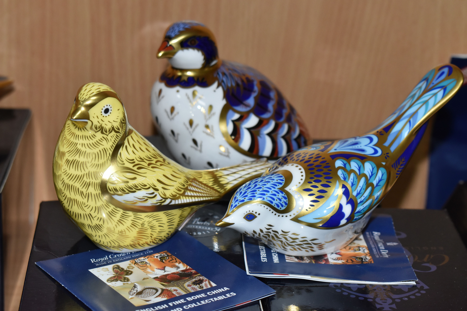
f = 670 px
Operator: What's the 3D distance the royal crown derby brochure at column 341, row 263 to the blue and white bird figurine at column 218, row 105?
Robot: 12.5 cm
Operator: Could you tell me whether the blue and white bird figurine at column 218, row 105 would fit into a gap 20 cm wide? True or false?
Robot: true
